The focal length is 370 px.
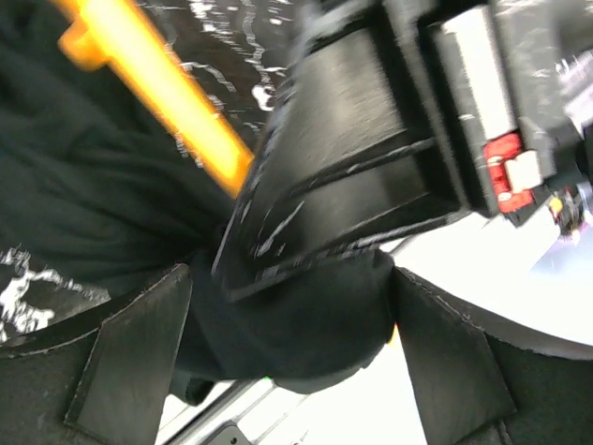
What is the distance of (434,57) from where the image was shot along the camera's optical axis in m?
0.082

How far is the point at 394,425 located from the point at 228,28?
465 mm

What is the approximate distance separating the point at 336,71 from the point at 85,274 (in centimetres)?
27.5

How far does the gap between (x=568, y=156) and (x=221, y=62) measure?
0.427 meters

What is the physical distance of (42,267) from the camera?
30.7 cm

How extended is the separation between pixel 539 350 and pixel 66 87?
324mm

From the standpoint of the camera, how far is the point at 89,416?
2.95 inches

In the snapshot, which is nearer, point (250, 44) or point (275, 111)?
point (275, 111)

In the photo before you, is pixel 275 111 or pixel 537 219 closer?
pixel 275 111

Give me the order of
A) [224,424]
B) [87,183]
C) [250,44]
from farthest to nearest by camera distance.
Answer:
[250,44] → [224,424] → [87,183]

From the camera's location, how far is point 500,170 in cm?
8.9

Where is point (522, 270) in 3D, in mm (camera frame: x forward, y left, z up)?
(478, -299, -63)

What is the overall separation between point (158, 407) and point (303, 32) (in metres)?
0.116

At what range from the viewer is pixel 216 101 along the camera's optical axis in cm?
37.6

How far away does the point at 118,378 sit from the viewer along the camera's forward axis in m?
0.087

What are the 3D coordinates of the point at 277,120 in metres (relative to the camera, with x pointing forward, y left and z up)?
(0.100, 0.005, 0.028)

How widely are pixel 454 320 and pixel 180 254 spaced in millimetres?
255

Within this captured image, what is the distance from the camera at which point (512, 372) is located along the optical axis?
0.067 m

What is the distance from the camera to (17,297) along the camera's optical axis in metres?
0.299

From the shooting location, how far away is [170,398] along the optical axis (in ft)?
1.073

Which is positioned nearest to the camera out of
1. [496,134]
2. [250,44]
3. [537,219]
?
[496,134]

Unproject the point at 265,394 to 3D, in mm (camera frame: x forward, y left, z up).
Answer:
(354, 30, -169)

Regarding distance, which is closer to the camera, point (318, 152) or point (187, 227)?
point (318, 152)
